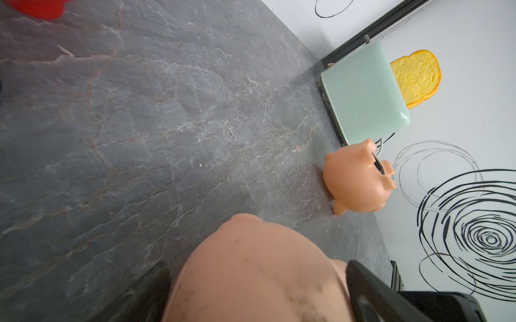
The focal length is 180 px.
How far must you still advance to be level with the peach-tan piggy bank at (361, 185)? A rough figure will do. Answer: 19 cm
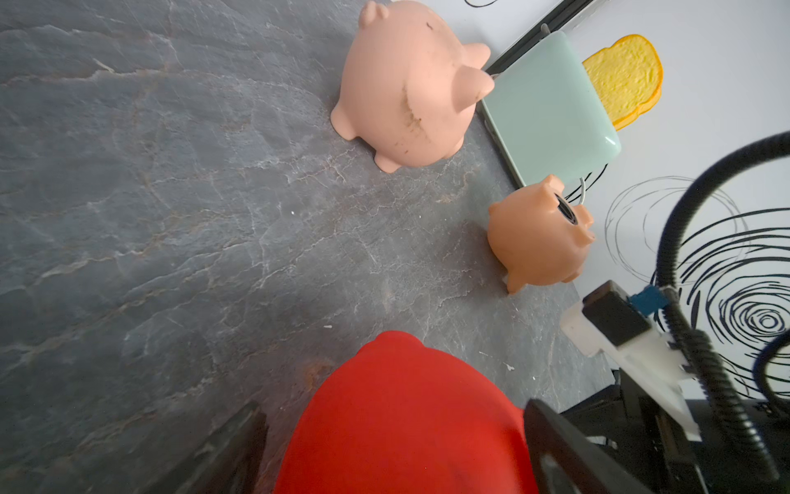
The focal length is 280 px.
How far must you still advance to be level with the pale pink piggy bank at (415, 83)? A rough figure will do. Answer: 16 cm
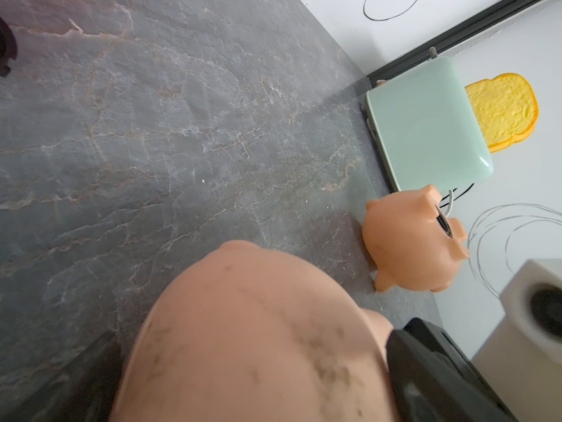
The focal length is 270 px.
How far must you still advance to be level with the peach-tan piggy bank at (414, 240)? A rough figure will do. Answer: 18 cm
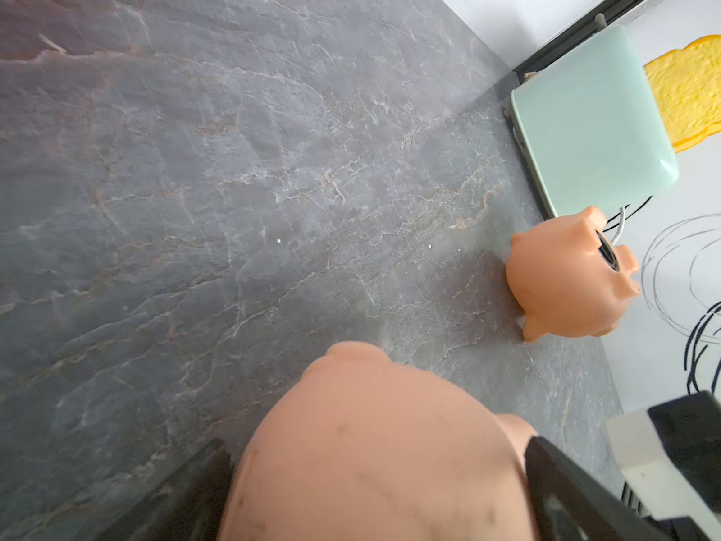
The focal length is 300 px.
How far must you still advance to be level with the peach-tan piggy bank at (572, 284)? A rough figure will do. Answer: 18 cm
